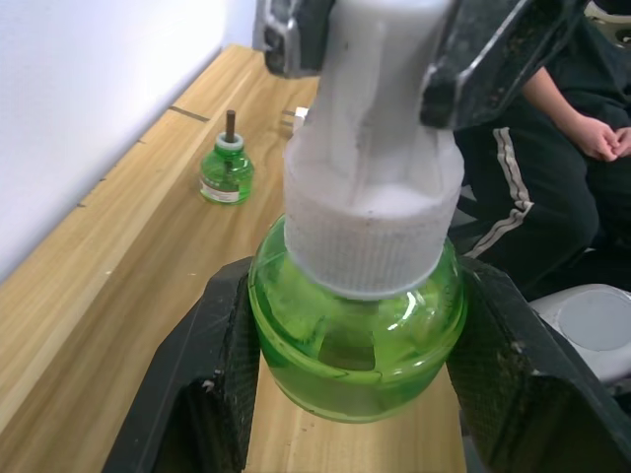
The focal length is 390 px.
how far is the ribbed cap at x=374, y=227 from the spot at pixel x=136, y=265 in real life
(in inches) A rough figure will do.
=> 9 in
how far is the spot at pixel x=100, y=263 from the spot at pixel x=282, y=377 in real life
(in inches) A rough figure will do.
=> 8 in
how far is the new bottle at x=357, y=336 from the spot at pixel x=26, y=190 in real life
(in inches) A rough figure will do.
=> 11 in
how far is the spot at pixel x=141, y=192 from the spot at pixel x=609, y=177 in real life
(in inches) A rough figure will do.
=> 38 in
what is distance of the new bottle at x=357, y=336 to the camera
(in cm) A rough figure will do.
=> 6 cm
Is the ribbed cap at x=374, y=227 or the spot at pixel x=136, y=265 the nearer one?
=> the ribbed cap at x=374, y=227
